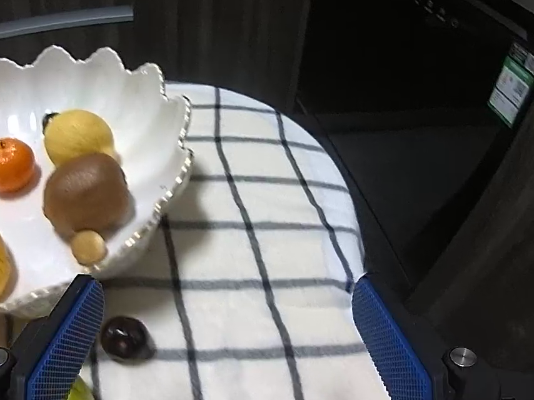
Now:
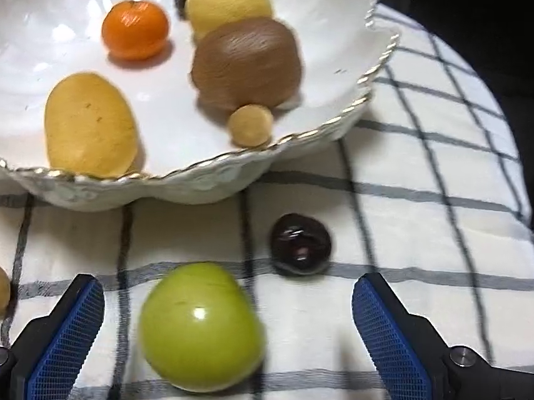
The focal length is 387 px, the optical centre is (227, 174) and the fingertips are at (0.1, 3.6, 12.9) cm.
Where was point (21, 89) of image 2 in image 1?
out of view
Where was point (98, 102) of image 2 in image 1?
out of view
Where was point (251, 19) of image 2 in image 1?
[84, 155]
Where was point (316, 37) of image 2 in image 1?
[150, 153]
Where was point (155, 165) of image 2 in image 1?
[22, 284]
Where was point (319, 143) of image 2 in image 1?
[136, 255]
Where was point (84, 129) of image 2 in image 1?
out of view
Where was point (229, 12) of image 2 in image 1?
[70, 148]
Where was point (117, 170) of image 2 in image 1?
out of view
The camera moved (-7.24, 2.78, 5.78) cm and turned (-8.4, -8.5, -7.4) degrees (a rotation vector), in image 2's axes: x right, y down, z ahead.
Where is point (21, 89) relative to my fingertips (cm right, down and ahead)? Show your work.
Same point in image 1: out of view, so can't triangulate
Depth by eye ≈ 23.7 cm
Right of the camera ≈ -14.3 cm
Down from the camera ≈ -5.9 cm
From the fingertips = (right, down, depth) - fingertips = (-14.3, -5.9, 23.7) - (0.1, 3.6, 12.9) = (-14.4, -9.5, 10.8) cm
If I closed now, would that point be between the fingertips? no
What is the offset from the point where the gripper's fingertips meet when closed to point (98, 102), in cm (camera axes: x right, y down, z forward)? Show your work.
Same point in image 1: out of view, so can't triangulate
Depth by eye ≈ 18.3 cm
Right of the camera ≈ -6.4 cm
Down from the camera ≈ -3.6 cm
From the fingertips = (right, down, depth) - fingertips = (-6.4, -3.6, 18.3) - (0.1, 3.6, 12.9) = (-6.5, -7.2, 5.4) cm
If I closed now, would that point be between the fingertips? no
